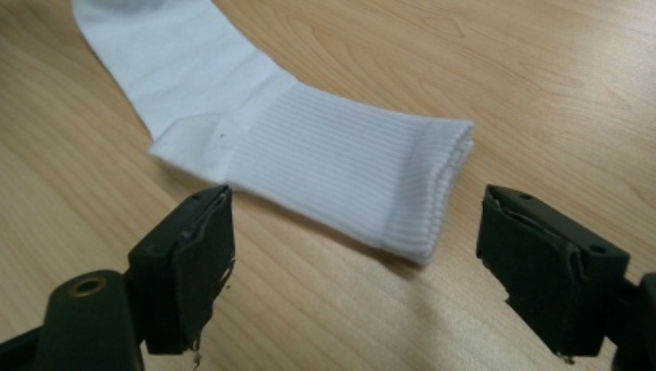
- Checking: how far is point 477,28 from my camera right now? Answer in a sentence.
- The range from the camera to point 477,28 is 21.8 cm.
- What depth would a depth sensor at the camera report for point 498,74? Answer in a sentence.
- Point 498,74 appears at a camera distance of 19.9 cm.
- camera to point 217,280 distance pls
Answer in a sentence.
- The distance between the lens and point 217,280 is 8.3 cm.
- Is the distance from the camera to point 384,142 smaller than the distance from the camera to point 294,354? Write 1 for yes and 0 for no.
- 0
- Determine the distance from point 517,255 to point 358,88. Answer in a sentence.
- Going straight from point 517,255 to point 358,88 covers 14.3 cm.
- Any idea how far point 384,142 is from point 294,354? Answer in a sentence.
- Going straight from point 384,142 to point 294,354 covers 10.4 cm.
